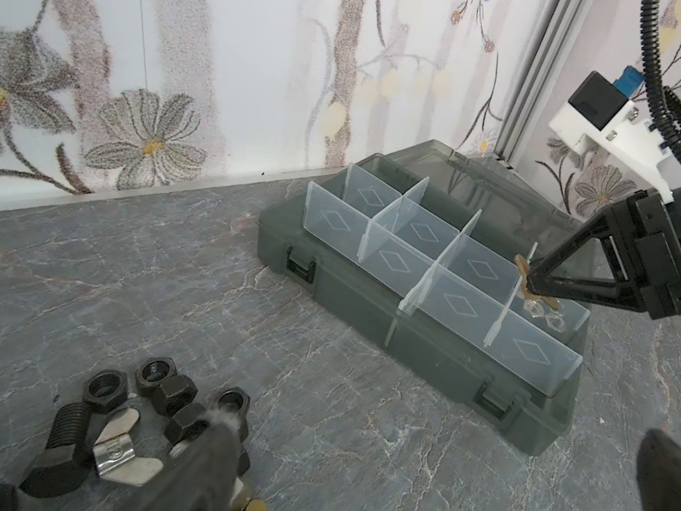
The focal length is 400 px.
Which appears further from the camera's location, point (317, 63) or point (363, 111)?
point (363, 111)

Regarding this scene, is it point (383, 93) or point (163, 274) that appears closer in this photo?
point (163, 274)

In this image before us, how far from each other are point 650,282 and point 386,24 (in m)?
0.433

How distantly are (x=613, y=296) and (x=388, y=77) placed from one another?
423mm

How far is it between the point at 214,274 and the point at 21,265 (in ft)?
0.407

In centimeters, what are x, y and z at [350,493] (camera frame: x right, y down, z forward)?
(1.0, 13.9, 27.2)

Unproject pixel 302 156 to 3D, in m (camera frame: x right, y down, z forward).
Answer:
(-0.045, -0.126, 0.553)

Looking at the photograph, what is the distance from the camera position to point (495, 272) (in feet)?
1.273

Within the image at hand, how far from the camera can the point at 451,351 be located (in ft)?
0.994

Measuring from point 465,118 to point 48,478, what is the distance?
645 mm

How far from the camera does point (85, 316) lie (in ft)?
1.102

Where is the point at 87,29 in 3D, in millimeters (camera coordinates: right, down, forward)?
(-203, -178, 377)

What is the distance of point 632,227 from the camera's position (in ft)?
0.664

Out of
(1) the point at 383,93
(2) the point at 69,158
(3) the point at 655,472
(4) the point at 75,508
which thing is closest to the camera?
(3) the point at 655,472

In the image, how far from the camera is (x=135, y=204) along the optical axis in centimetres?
42.7

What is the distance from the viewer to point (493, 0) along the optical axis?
547 millimetres

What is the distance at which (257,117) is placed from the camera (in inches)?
19.36

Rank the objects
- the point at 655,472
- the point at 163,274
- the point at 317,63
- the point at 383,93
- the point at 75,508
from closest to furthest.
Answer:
the point at 655,472 → the point at 75,508 → the point at 163,274 → the point at 317,63 → the point at 383,93

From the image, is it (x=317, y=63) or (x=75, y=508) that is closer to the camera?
(x=75, y=508)

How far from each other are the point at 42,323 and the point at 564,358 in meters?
0.381

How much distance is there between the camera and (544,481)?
29.0cm

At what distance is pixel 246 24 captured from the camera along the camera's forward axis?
0.425m

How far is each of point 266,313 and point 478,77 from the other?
513 mm
